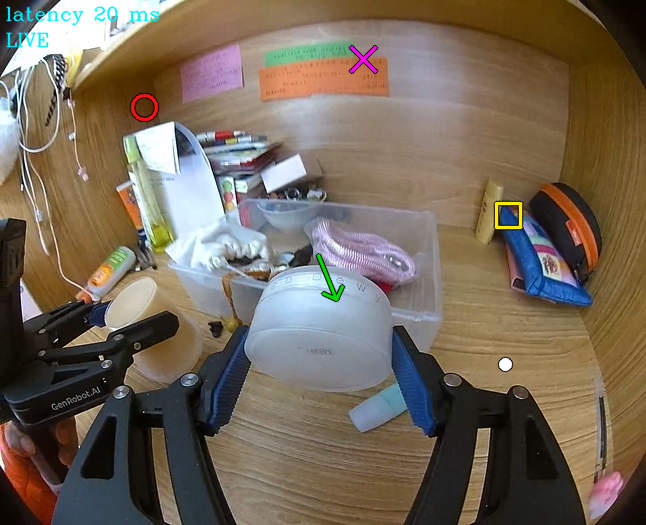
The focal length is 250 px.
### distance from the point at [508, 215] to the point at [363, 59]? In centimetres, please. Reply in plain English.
approx 31.5 cm

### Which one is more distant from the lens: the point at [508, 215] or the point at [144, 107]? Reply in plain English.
The point at [144, 107], by depth.

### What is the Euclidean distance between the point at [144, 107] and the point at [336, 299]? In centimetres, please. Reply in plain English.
roughly 56.6 cm

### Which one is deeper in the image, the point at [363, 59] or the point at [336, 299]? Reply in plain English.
The point at [363, 59] is deeper.

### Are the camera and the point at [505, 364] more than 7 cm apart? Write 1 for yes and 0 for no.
1

